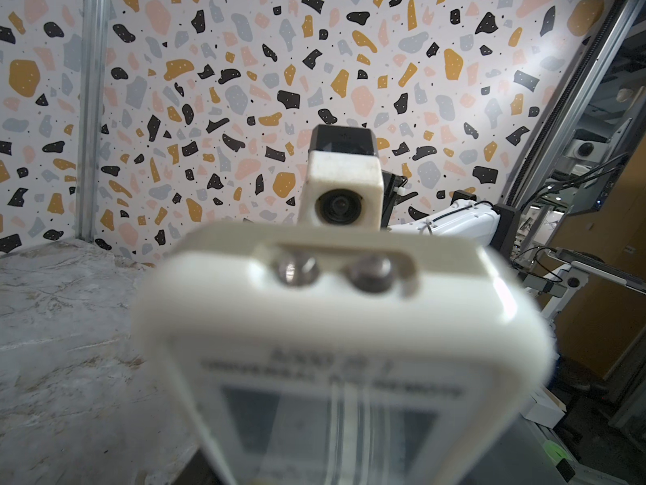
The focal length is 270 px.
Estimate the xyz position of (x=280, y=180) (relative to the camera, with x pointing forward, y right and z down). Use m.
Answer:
(0.707, -0.110, -0.148)

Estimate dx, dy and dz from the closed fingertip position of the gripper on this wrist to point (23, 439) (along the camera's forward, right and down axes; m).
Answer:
(0.206, -0.343, 0.155)

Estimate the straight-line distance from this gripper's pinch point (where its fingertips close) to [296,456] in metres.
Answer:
0.05

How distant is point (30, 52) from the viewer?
1.752ft

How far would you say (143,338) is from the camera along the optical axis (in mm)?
34

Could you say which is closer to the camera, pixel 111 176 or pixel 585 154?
pixel 585 154

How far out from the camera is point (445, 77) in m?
0.65

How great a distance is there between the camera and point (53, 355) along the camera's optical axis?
0.40 metres

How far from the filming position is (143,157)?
70.5 cm

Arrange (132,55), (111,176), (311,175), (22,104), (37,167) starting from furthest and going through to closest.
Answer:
(111,176) → (132,55) → (37,167) → (22,104) → (311,175)

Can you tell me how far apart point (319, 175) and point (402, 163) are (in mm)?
623

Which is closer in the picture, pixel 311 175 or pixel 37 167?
pixel 311 175

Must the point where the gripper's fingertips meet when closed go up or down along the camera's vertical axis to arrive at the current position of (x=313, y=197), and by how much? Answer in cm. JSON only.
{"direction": "up", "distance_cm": 7.4}

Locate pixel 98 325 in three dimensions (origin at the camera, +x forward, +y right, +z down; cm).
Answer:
(47.6, -40.2, 13.9)

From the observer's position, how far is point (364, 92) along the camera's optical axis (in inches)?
26.17

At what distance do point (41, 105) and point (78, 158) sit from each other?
130 millimetres

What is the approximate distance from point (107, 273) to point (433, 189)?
0.80 meters

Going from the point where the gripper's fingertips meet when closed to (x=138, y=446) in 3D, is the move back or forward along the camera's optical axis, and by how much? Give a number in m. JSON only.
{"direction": "forward", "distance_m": 0.239}

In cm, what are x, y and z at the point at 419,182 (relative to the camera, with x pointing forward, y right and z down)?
(69.4, 24.3, -13.8)

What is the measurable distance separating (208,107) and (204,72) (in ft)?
0.23

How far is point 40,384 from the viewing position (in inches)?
14.00

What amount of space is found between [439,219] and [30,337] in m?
0.64

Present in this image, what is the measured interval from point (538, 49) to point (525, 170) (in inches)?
9.39

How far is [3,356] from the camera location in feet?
1.22

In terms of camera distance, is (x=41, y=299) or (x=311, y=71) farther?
(x=311, y=71)

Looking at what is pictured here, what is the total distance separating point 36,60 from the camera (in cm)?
54.7

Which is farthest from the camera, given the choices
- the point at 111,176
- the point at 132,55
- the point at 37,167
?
the point at 111,176
